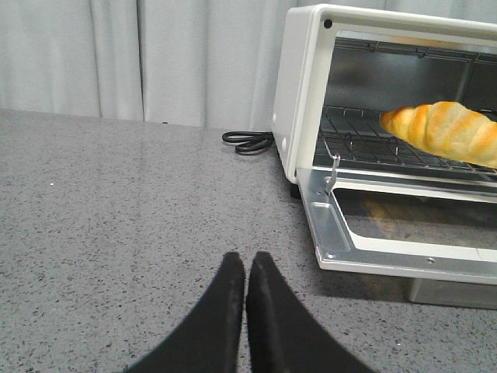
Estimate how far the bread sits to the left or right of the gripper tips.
The horizontal offset in the image from the tool tip to the bread is 0.194 m to the right.
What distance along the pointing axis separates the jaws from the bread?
The fingertips would draw even with the bread after a forward move of 0.268 m.
